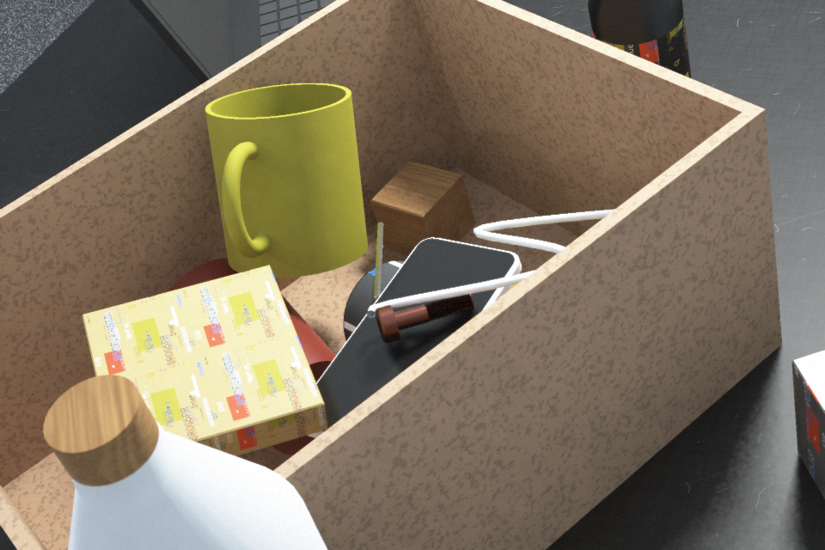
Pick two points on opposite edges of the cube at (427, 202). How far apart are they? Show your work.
True size ≈ 6.3 cm
Edges: (375, 217), (466, 192)
Apparent size = √((466 − 375)² + (217 − 192)²) = 94 px
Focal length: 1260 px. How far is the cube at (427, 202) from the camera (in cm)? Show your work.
Depth = focal length × true size ÷ apparent size = 1260 × 6.3 ÷ 94 = 84.4 cm
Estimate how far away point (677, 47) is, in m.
0.83
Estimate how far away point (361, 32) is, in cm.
82.4
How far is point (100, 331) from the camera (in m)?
0.67
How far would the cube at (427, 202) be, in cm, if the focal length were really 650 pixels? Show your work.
Depth = focal length × true size ÷ apparent size = 650 × 6.3 ÷ 94 = 43.6 cm
